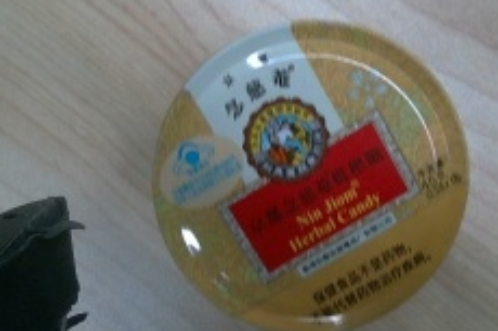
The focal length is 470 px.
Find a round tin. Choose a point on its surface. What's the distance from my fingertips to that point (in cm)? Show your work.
Where the fingertips would meet: pixel (294, 215), depth ≈ 11.2 cm
Round tin: pixel (310, 171), depth ≈ 10.2 cm
Forward = object depth - fingertip depth = 10.2 - 11.2 = -1.0 cm
Right of the fingertips ≈ 0.3 cm
Down from the fingertips ≈ -1.0 cm
Total distance = √(forward² + right² + down²) = √((-1.0)² + 0.3² + (-1.0)²) = 1.4 cm
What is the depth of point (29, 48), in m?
0.117
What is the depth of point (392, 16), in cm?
11.9
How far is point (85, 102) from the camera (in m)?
0.119
